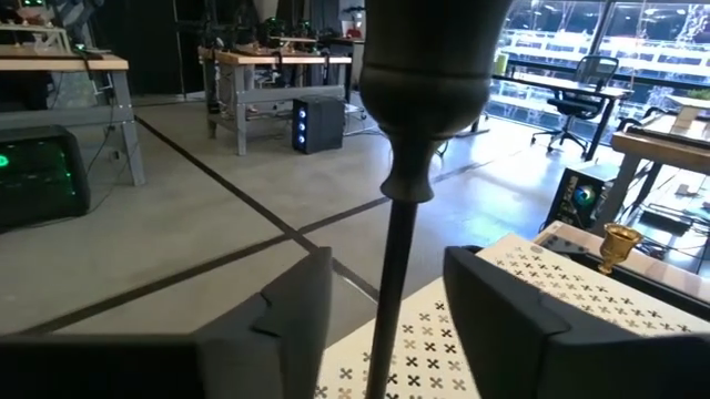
distance from the spot at (369, 328) to the cup at (616, 245) (feet): 0.9
distance from the spot at (564, 79) to the spot at (482, 89) (feet): 16.4
distance from the spot at (144, 229) to the spot at (331, 141) (feet): 6.8
distance from the spot at (367, 182) to the spot at (123, 203) (feet): 5.9
proximity winner the cup at (616, 245) vs the spot at (369, 328): spot at (369, 328)
the spot at (482, 89) vs the spot at (367, 182) farther: spot at (367, 182)
depth at the spot at (144, 229) (feet): 6.9
